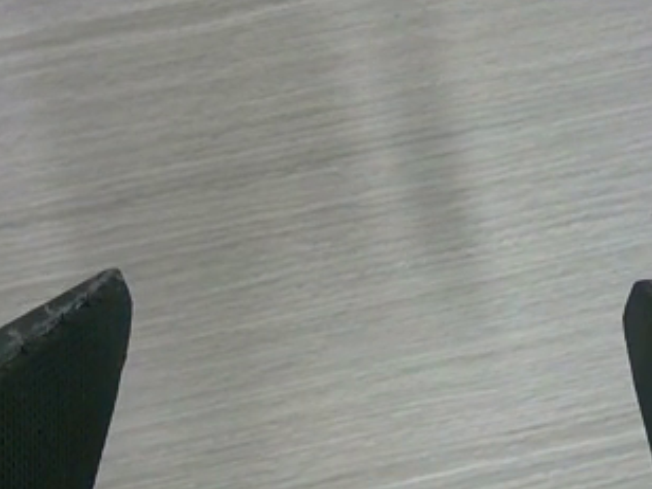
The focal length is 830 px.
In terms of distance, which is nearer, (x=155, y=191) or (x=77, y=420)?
(x=77, y=420)

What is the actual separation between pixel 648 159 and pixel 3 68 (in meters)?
0.254

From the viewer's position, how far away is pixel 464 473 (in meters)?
0.338

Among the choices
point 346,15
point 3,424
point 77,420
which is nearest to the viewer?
point 3,424

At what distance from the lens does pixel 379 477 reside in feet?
1.114

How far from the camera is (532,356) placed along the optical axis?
332 mm

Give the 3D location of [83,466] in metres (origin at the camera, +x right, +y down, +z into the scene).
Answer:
(-0.037, 0.034, 0.134)

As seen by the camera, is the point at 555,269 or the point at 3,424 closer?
the point at 3,424

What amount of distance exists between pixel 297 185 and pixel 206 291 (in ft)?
0.179

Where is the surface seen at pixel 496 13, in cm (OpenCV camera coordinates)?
(6.7, -9.0, 31.7)

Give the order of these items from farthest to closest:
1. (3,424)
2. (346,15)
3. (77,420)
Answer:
(346,15)
(77,420)
(3,424)

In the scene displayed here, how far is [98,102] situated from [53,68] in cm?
2.1

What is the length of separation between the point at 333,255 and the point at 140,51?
108 mm

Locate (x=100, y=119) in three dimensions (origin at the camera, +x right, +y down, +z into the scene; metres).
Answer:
(-0.086, -0.048, 0.326)

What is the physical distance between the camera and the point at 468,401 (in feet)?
1.099

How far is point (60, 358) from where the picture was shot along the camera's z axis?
12.4cm

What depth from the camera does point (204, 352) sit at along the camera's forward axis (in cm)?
33.5

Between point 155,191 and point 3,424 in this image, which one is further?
point 155,191

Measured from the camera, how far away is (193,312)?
0.334 metres

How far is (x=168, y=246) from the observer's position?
331mm

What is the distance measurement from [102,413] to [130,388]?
20.1 cm

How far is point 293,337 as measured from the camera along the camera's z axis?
0.334m
